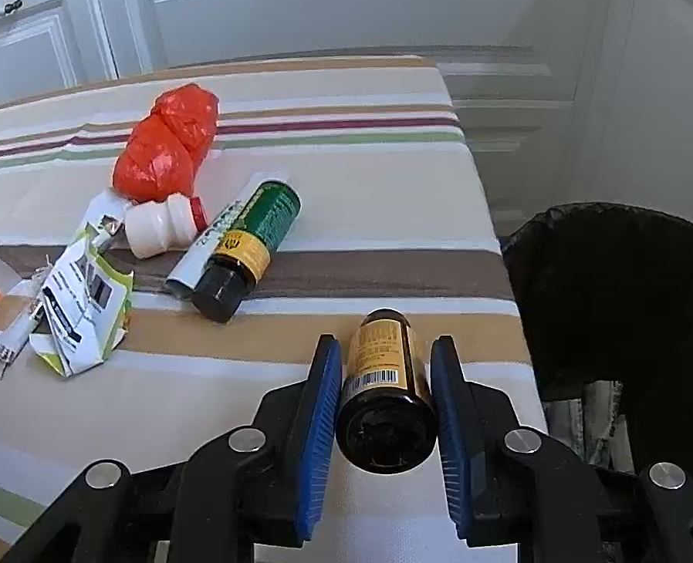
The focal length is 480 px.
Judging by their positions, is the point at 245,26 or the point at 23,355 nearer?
the point at 23,355

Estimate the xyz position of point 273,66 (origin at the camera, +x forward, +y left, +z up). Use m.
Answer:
(0.381, 0.066, 0.184)

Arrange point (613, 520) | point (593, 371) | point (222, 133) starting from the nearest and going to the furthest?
point (613, 520) → point (222, 133) → point (593, 371)

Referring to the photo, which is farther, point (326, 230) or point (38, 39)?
point (38, 39)

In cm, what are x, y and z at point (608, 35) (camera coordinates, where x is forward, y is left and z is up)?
(59.3, -40.9, 38.1)

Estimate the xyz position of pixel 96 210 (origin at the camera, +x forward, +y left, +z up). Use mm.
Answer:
(220, 130, 34)

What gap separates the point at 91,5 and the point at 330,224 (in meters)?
0.647

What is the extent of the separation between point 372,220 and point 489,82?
1.920 ft

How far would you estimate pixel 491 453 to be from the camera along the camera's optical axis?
78mm

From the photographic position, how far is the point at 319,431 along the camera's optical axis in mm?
90

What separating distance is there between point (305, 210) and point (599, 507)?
201 millimetres

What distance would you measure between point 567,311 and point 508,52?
47.9cm

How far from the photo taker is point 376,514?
136 mm

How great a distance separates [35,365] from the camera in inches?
7.15

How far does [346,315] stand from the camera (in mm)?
191

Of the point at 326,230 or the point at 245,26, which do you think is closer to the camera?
the point at 326,230

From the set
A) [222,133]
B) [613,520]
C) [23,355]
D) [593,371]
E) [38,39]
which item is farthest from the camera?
[38,39]

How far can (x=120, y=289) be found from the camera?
0.178 meters

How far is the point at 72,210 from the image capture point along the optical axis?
257mm

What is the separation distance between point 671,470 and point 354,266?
6.31 inches

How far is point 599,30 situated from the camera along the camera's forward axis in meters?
0.602

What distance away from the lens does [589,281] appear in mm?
351

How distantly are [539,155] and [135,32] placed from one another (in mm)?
729
